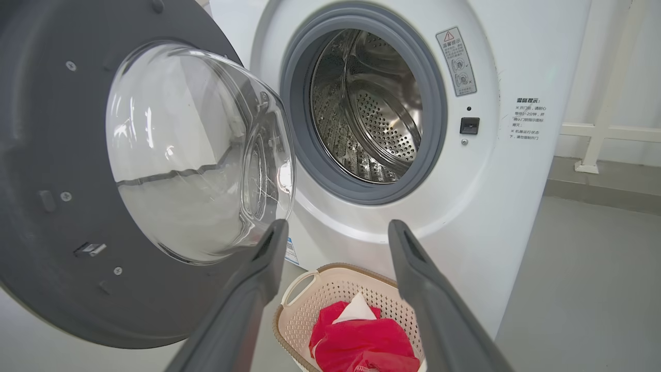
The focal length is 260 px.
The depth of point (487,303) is 40.1 cm.
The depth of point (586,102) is 83.6 cm.
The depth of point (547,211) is 83.1 cm.
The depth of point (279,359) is 53.0 cm.
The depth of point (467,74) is 30.3 cm.
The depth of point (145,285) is 24.2 cm.
